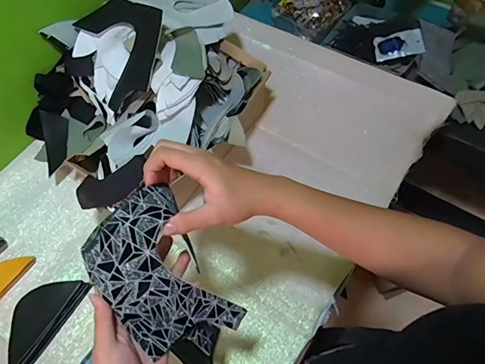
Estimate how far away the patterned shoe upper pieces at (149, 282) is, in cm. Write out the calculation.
Edges: (115, 206), (208, 355)
Actual span ~ 17.0 cm
Span in the image = sqrt((208 - 115)**2 + (355 - 206)**2) = 176 px
Focal length ~ 390 px
Depth = focal length * actual span / span in the image = 390 * 17.0 / 176 = 37.7 cm
